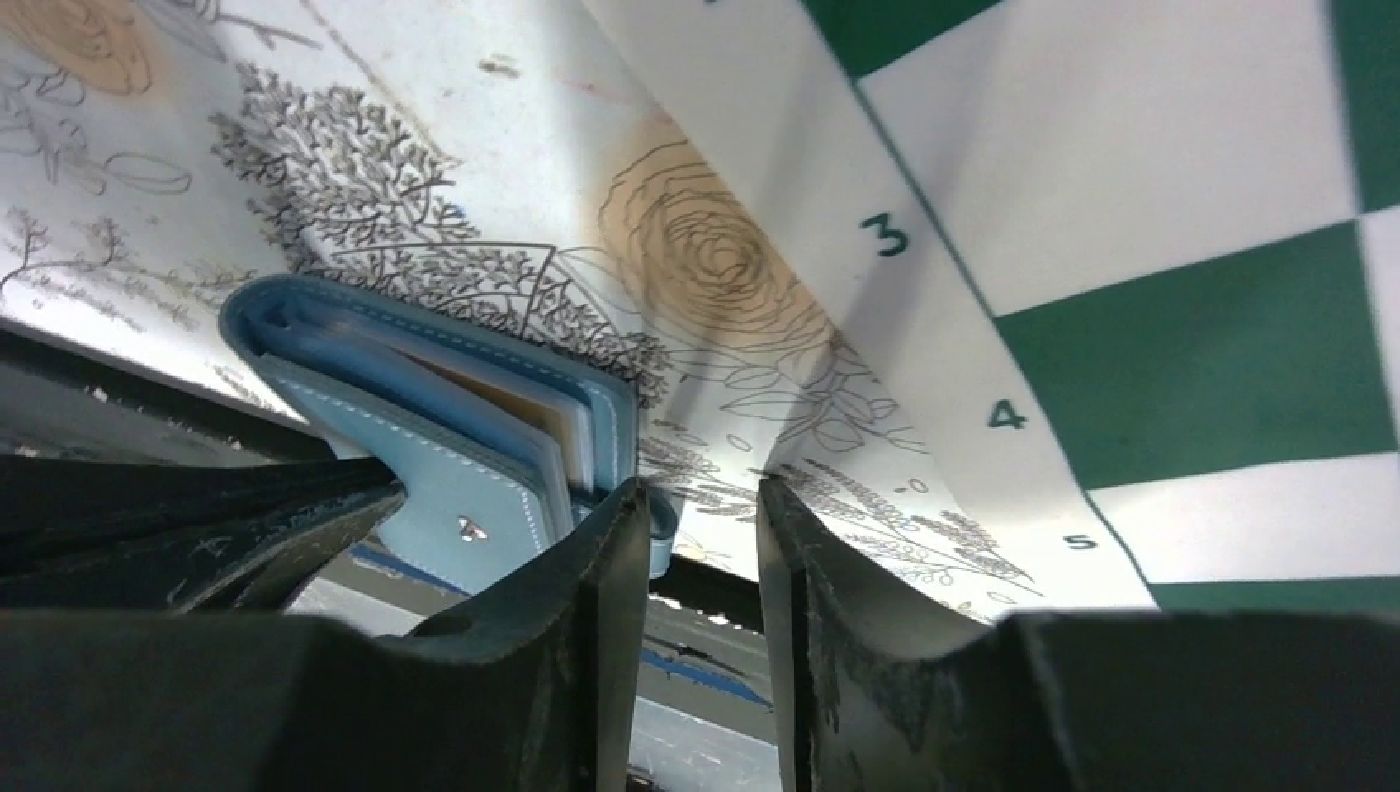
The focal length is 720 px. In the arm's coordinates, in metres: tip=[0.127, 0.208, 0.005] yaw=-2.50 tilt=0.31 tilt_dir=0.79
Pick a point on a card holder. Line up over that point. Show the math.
Card holder: pixel (497, 424)
Where the gripper would land: (709, 473)
Offset right in the picture ≈ -0.034 m
Offset up in the picture ≈ 0.027 m
Picture right, in the arm's axes = (cos(yaw), sin(yaw)) = (cos(-2.50), sin(-2.50)) = (-0.801, -0.598)
Picture up, in the arm's axes = (-sin(yaw), cos(yaw)) = (0.598, -0.801)
Move = offset right × picture right + offset up × picture up = -0.034 × (-0.801, -0.598) + 0.027 × (0.598, -0.801) = (0.043, -0.001) m
Goal = tip + move = (0.127, 0.208) + (0.043, -0.001) = (0.170, 0.207) m
Distance to move = √(0.043² + (-0.001)²) = 0.043 m
Lined up to begin with (within 0.02 m)? 0.043 ≥ 0.02, so no
